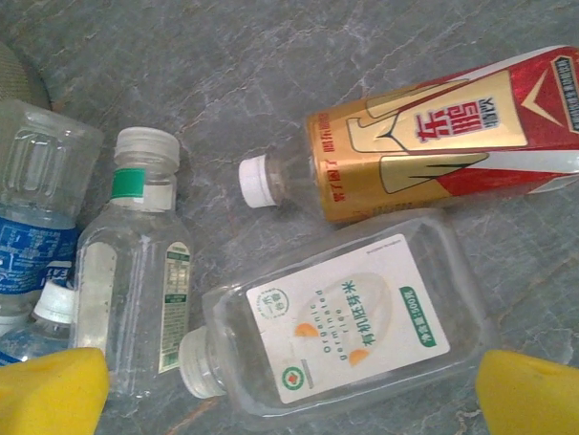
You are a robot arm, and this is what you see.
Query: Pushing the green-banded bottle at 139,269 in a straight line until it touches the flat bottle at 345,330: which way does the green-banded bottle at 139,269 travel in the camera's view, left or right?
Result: right
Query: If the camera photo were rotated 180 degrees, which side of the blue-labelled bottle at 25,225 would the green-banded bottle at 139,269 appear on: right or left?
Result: left
